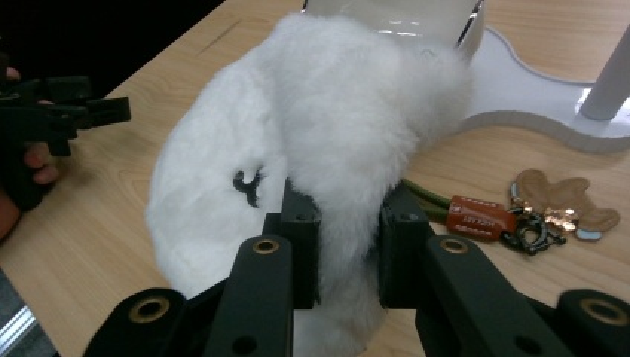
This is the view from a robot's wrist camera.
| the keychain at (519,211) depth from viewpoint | 8.1 in |
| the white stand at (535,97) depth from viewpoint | 9.8 in |
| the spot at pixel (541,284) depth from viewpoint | 7.3 in |
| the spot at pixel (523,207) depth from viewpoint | 8.1 in |
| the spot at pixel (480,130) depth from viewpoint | 10.2 in |
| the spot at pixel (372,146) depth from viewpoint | 3.4 in |
